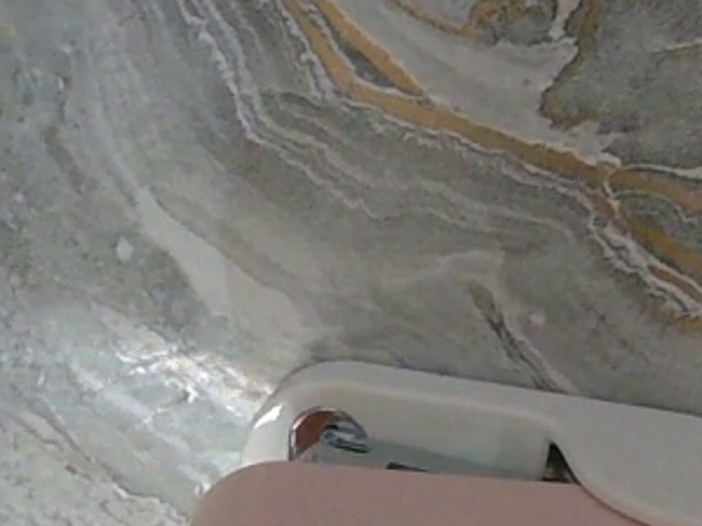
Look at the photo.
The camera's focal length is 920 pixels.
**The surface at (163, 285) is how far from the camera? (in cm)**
~12.2 cm

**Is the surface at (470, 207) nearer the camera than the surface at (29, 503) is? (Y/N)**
Y

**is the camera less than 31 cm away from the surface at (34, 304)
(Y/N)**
Y

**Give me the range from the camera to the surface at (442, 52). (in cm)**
~10.6 cm

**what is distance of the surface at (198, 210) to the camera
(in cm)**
~11.8 cm

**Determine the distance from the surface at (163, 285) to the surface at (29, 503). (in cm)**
~4.2 cm

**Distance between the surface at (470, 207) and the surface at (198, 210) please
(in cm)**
~3.4 cm

